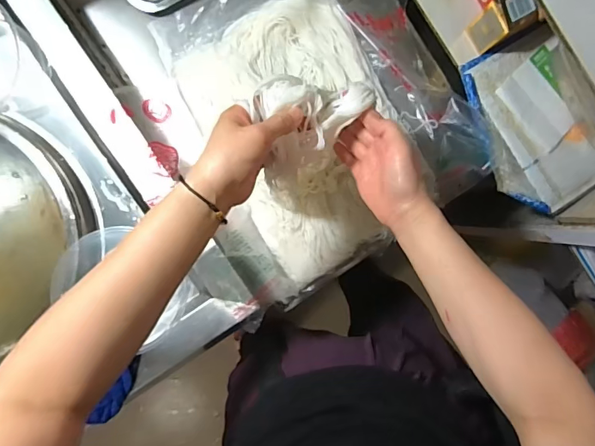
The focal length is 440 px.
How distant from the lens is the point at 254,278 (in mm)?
600

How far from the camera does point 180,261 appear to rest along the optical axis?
37.2cm

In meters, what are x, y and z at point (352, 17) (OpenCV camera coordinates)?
(0.080, -0.292, 0.614)

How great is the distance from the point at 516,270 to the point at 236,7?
0.873 metres

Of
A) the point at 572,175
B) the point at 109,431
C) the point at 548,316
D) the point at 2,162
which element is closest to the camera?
the point at 2,162

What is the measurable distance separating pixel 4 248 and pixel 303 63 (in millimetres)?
438

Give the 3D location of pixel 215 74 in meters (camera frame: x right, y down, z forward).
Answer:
(-0.111, -0.206, 0.626)

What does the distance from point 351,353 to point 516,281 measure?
0.731 meters

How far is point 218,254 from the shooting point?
57.0cm

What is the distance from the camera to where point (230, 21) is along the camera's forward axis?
0.637 m

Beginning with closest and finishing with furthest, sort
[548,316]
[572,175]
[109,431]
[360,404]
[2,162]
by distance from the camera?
[360,404] → [2,162] → [572,175] → [548,316] → [109,431]

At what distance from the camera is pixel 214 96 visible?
62.0cm

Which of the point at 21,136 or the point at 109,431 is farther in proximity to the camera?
the point at 109,431

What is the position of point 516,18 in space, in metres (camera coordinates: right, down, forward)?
(0.288, -0.269, 0.542)

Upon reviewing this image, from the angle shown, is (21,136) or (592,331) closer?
(21,136)

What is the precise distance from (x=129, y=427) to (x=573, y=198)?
4.902ft

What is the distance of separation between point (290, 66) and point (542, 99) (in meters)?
0.379

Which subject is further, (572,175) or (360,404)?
(572,175)

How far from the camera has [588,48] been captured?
1.359ft

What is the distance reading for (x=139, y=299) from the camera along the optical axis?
35.3 cm

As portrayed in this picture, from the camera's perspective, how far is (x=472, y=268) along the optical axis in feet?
1.219

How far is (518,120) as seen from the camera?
61.4 cm

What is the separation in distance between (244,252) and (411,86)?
0.331 meters
